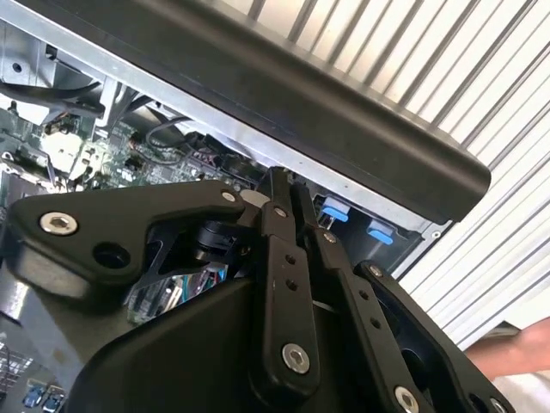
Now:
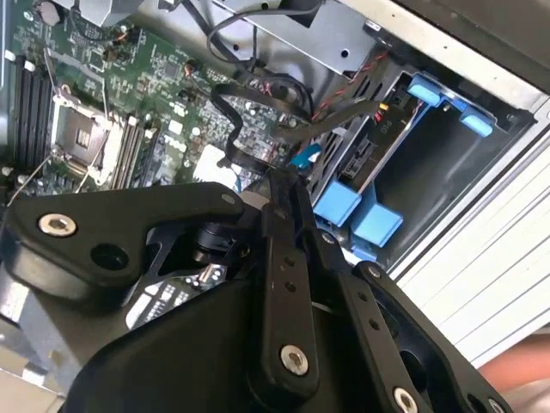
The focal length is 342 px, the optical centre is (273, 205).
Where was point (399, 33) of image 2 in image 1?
[306, 175]
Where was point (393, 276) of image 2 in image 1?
hidden
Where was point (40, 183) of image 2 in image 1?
out of view
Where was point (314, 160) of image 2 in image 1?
hidden
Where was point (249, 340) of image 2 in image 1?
on the gripper
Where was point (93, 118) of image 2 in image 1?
[38, 183]
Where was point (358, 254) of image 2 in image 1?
hidden
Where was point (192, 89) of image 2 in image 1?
[138, 157]
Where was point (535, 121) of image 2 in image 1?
[423, 239]
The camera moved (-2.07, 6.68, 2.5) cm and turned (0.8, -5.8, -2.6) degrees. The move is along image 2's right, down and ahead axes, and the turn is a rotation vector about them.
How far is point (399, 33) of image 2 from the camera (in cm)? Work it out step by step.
Match in image 1: (306, 175)
Lens distortion: small
Corrected for the turn = (306, 175) rotated by (-0.8, 5.8, 2.6) degrees = (343, 182)
Parallax in y = 182 - 33 = 149 px
Pixels from centre = 182 - 205 = -23 px
Depth = (focal length * move down - pixels from centre * move ahead) / parallax = (342 * 6.68 - (-23) * 2.5) / 149 = (2284.56 - (-57.5)) / 149 = 2342.06 / 149 = 15.7 cm
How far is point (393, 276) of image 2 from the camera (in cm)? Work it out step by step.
Match in image 1: hidden, so can't triangulate
Depth ≈ 22.5 cm
